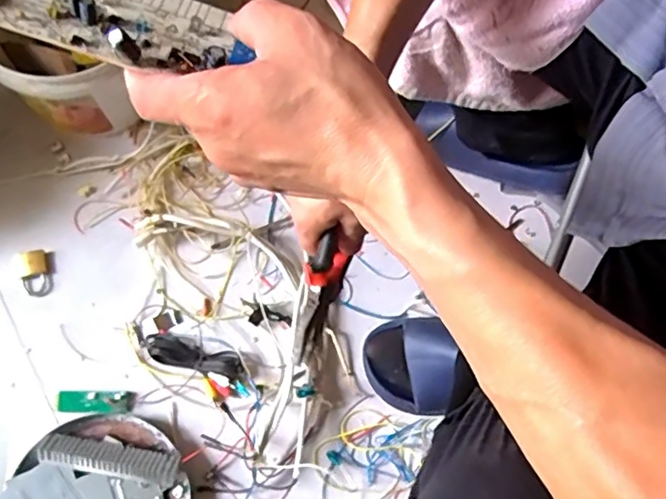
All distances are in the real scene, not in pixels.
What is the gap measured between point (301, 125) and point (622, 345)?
0.152 metres

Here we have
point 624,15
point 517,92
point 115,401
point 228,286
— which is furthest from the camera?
point 228,286

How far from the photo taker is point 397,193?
240 millimetres

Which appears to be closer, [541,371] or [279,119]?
[541,371]

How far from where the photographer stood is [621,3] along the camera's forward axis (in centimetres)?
43.1

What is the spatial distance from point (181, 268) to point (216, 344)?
0.111 m

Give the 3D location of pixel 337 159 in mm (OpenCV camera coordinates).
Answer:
(2, -39, 251)

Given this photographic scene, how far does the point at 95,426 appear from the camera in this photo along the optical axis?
26.03 inches

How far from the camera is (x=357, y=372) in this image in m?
0.717

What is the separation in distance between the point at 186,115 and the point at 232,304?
0.489 meters

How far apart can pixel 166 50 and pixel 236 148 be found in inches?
3.13

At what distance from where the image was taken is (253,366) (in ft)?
2.331

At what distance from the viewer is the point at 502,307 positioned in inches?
8.75

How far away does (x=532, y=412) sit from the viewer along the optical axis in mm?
218

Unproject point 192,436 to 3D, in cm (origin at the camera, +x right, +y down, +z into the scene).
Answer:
(-16.6, 22.1, 67.1)

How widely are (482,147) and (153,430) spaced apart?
525mm

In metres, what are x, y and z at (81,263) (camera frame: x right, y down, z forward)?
(-0.325, 0.018, 0.730)

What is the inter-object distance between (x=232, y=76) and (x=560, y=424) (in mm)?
191

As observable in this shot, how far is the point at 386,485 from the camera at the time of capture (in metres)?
0.676

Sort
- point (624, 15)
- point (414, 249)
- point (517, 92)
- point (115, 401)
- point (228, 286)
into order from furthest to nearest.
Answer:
point (228, 286) → point (115, 401) → point (517, 92) → point (624, 15) → point (414, 249)

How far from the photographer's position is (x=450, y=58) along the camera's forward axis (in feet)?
1.847

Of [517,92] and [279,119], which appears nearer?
[279,119]
